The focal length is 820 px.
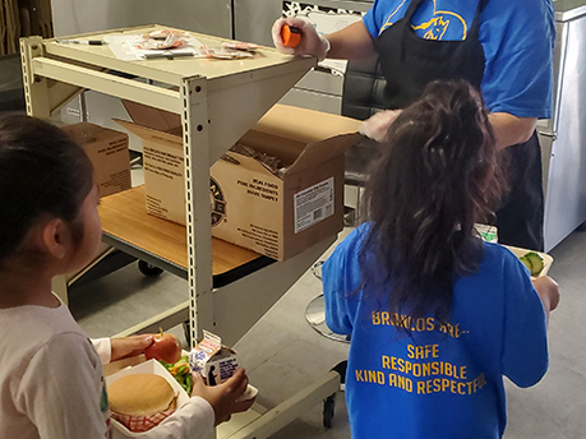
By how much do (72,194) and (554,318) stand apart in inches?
81.2

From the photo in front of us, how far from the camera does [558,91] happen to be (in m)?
2.74

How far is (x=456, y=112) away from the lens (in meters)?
1.09

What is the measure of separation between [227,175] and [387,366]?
0.66 metres

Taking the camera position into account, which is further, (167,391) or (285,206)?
(285,206)

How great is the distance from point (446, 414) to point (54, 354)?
1.90 feet

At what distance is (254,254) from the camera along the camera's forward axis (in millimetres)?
1766

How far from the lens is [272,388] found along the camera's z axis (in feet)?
7.64

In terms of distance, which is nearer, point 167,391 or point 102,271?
point 167,391

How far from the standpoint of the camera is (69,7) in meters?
4.01

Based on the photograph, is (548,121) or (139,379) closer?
(139,379)

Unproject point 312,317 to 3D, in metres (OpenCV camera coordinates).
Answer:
(0.06, 0.32, 2.68)

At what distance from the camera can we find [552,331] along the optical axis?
8.50 feet

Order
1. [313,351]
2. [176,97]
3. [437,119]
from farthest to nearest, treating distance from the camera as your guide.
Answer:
[313,351] → [176,97] → [437,119]

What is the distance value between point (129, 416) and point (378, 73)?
166 centimetres

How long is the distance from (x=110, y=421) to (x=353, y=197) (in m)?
2.29

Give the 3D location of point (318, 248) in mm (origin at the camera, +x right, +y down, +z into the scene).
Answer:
(57, 64, 1840)

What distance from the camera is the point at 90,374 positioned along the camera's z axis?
0.98 m

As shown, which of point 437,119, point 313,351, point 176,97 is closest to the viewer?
point 437,119

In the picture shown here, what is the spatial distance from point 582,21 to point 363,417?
6.38 feet

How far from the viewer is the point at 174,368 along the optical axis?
52.9 inches

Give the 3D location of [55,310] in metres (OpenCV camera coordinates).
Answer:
(-0.29, 0.11, 1.00)

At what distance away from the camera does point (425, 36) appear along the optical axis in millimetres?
1786
